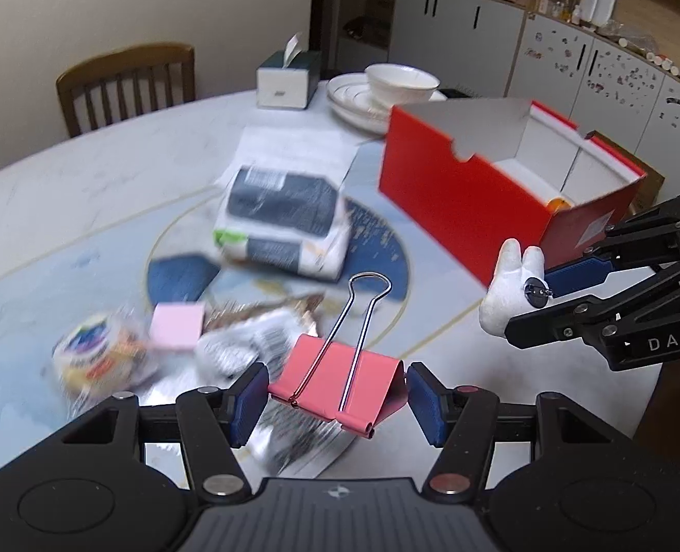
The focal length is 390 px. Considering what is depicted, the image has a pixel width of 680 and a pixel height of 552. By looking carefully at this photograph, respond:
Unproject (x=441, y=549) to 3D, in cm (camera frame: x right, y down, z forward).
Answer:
(1.4, 3.7, 4.1)

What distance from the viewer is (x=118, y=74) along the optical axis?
3.087 ft

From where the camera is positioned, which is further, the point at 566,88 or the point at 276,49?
the point at 566,88

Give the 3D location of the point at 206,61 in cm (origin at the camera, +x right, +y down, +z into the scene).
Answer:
(-45.6, -73.8, 112.6)

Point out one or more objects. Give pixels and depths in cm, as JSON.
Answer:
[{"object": "tissue box", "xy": [288, 79], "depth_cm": 56.9}, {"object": "red open box", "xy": [466, 188], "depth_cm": 32.9}, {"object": "pink binder clip", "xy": [335, 382], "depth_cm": 15.1}]

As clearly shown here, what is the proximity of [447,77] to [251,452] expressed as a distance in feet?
8.19

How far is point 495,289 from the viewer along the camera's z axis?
19.0 cm

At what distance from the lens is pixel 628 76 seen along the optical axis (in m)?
1.27

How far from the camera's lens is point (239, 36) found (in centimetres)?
113.1

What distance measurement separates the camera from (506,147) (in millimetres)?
530

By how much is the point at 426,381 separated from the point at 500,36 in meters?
2.30

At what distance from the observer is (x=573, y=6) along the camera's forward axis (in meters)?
1.47

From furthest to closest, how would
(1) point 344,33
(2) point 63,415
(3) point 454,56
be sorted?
(1) point 344,33 → (3) point 454,56 → (2) point 63,415

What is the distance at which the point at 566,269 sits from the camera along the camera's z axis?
197mm

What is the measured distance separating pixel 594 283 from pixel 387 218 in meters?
0.25

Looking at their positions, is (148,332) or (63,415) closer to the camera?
(63,415)

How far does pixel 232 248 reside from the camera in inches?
12.36

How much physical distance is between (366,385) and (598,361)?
0.912ft
